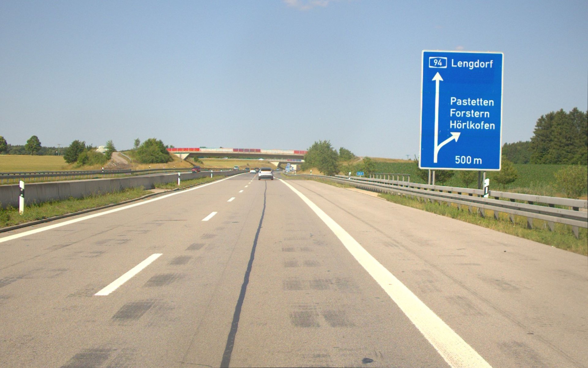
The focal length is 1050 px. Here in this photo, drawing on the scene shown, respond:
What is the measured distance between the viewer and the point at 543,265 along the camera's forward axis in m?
17.0

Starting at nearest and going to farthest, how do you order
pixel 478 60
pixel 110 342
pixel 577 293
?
1. pixel 110 342
2. pixel 577 293
3. pixel 478 60

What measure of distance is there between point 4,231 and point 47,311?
14267mm

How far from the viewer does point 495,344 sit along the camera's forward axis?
926 centimetres

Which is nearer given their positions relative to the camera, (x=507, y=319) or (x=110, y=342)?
(x=110, y=342)

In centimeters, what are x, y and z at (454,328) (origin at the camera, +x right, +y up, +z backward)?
(158, -143, -1023)

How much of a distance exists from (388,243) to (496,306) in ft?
32.3

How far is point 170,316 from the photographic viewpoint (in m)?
11.0

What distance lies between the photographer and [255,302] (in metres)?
12.1

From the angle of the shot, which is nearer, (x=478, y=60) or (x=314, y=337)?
(x=314, y=337)

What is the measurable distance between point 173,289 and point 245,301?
59.7 inches

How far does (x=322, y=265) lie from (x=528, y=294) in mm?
4552

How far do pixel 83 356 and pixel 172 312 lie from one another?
2658 mm

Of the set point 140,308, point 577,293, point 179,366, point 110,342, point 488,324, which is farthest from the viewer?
point 577,293

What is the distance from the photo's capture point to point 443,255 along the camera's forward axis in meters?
18.9

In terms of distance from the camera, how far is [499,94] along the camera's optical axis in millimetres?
49843

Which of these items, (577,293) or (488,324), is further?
(577,293)

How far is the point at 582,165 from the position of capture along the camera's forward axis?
7882 centimetres

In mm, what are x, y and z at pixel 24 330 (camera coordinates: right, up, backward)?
(-2537, -1418, -9968)

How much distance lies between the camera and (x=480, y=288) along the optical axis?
1368 centimetres

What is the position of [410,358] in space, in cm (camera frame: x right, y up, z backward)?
(97, -144, -858)

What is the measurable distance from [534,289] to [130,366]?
695 centimetres

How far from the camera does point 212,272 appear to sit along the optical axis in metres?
15.6
